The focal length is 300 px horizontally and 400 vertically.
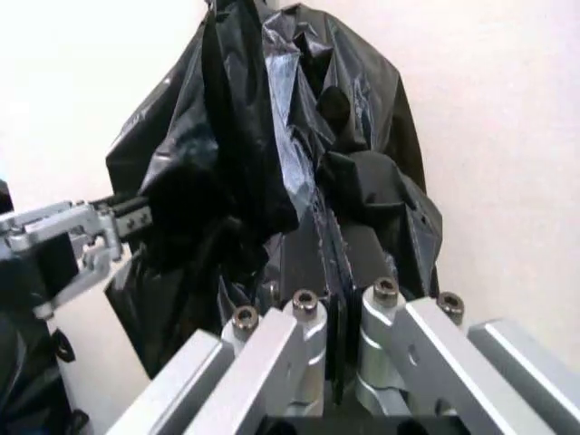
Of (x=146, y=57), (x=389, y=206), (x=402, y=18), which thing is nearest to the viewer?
(x=389, y=206)

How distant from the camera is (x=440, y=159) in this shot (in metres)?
0.265

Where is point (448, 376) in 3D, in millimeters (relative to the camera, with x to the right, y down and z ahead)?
(36, 26, 64)

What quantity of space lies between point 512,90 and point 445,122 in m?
0.050

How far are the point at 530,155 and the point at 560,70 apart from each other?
0.049 meters

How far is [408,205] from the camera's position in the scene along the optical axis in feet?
0.443

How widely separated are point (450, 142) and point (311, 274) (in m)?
0.216

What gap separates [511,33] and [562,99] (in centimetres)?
5.4

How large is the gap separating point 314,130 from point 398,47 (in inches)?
6.73

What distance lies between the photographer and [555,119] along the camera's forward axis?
0.226 meters

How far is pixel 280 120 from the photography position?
13.8cm

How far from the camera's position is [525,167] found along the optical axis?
0.241 metres

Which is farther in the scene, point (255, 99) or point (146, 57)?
point (146, 57)

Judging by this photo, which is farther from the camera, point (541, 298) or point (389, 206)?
point (541, 298)

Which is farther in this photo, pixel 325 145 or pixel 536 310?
pixel 536 310

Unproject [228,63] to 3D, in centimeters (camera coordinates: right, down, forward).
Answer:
(-2.9, -5.8, 14.6)

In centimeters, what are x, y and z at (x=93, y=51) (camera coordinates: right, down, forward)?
(-26.4, -17.3, 39.7)

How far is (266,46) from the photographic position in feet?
0.477

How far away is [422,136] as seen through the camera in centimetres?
26.7

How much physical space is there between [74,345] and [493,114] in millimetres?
765

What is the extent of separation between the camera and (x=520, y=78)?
229 mm

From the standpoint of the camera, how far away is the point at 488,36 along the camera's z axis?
9.09 inches

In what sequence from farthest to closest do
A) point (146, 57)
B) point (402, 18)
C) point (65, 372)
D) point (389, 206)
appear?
point (65, 372), point (146, 57), point (402, 18), point (389, 206)
